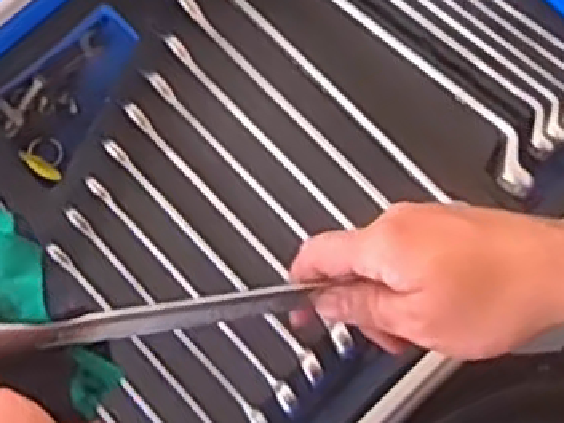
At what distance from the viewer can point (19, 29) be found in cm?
75.8

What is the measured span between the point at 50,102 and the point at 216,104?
13.3cm

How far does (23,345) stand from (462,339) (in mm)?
203

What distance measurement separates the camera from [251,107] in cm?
74.9

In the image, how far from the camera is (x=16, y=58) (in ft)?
2.508

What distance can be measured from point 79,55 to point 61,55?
0.014 metres

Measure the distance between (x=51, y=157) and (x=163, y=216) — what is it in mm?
113

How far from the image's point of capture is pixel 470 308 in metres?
0.469

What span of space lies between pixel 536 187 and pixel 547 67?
9.3cm

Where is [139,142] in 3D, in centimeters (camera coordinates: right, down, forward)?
(-10.5, -5.1, 73.5)

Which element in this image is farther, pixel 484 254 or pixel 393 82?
pixel 393 82

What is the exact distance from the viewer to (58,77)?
774 millimetres

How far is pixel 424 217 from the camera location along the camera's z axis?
487mm

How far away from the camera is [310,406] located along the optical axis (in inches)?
27.64

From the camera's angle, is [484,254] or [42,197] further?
[42,197]

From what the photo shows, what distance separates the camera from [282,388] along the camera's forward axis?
2.307ft

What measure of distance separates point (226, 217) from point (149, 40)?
0.144m

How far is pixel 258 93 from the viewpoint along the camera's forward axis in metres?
0.751

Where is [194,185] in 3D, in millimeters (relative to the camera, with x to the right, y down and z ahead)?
(-65, -19, 736)

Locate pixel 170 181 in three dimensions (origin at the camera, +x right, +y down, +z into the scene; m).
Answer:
(-0.082, -0.022, 0.735)
